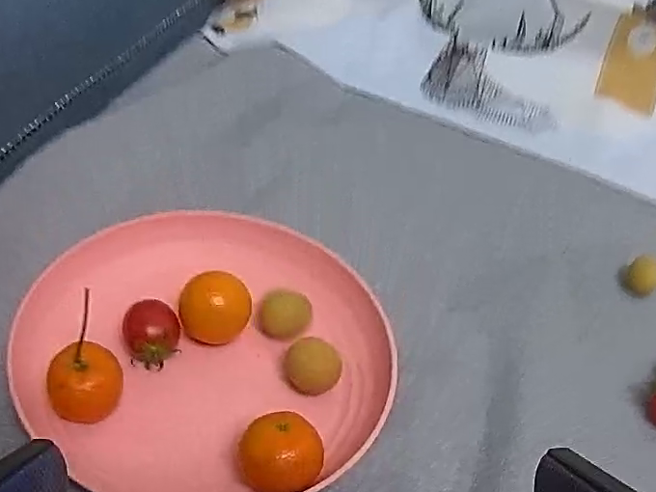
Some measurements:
To bring the orange at (279,446) horizontally closer to the red tomato at (150,328), is moving it leftward in the image the wrong way?
(1) yes
(2) no
Answer: (2)
A tally swapped the sizes of the two items. Which item, the red tomato at (150,328) or the pink plate at (161,454), did it record as the small one?
(1) the pink plate
(2) the red tomato
Answer: (1)
With a barrier placed midway between the red tomato at (150,328) and the orange at (279,446), which side of it in the image, left or right, would the arm reach to grab the red tomato at (150,328)?
(1) right
(2) left
Answer: (2)
To describe the pink plate at (161,454) compared to the red tomato at (150,328) in real life, which word is inaccurate, smaller or bigger?
(1) bigger
(2) smaller
Answer: (2)
To lose sight of the pink plate at (161,454) as quickly as possible by panning, which way should the camera go, left or right?
(1) right
(2) left
Answer: (1)
